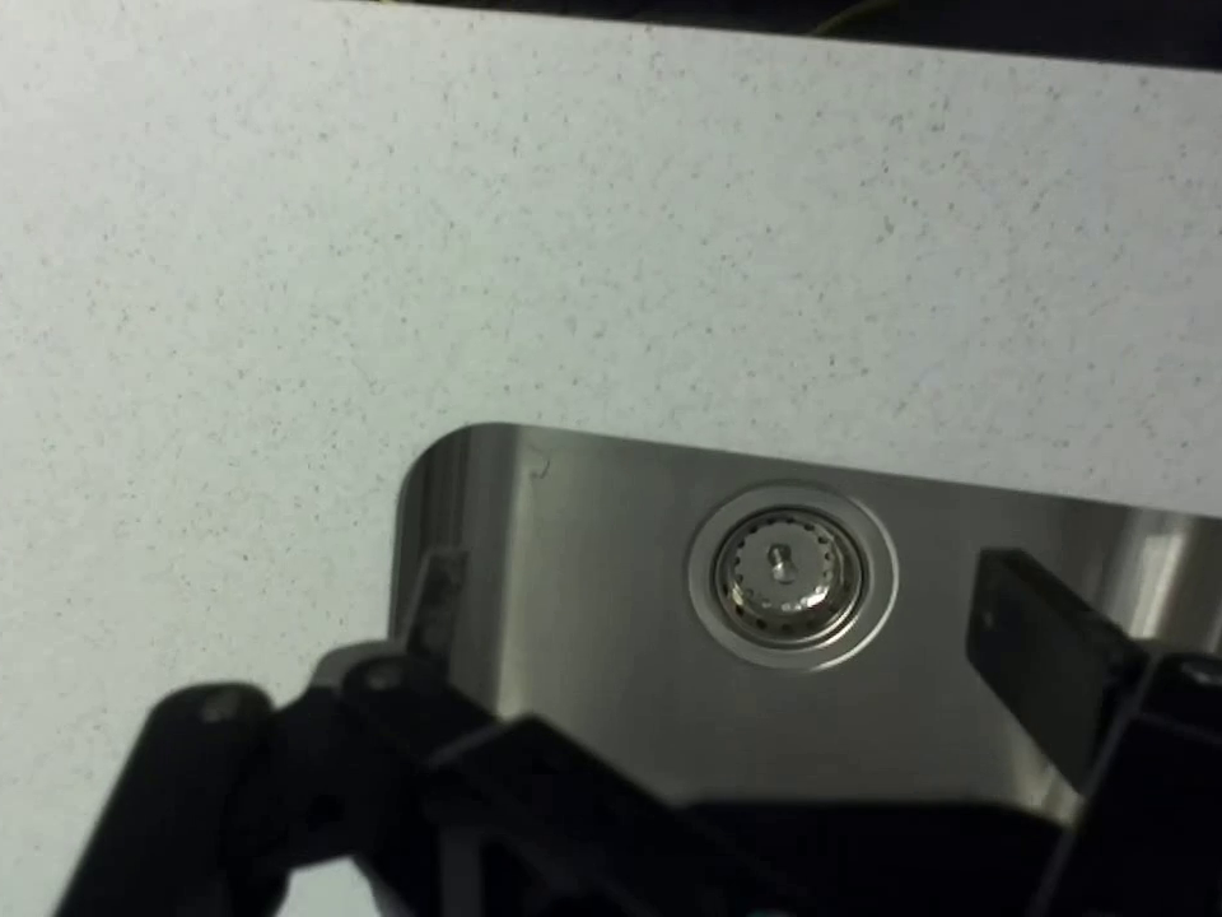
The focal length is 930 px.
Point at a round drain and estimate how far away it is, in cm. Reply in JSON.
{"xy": [789, 549], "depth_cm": 55.7}
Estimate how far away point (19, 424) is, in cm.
40.7
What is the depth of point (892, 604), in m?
0.537
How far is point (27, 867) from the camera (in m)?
0.466
